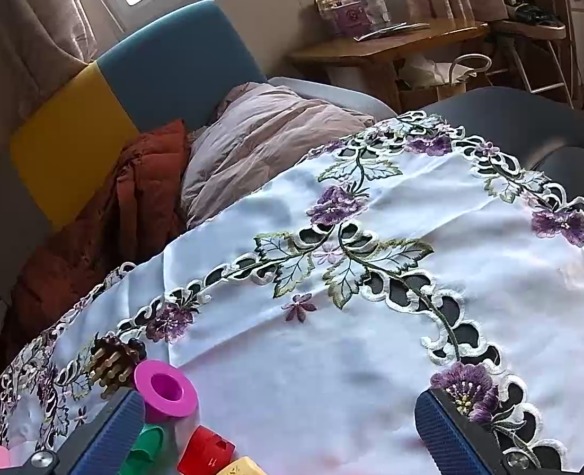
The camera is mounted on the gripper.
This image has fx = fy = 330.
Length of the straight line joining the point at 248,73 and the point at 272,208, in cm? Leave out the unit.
64.3
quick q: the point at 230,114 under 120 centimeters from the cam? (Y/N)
Y.
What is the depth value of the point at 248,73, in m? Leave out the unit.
0.842
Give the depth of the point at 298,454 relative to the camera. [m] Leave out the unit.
0.174
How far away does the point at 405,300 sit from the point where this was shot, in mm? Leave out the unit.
231
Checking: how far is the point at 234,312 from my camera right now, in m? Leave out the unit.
0.288
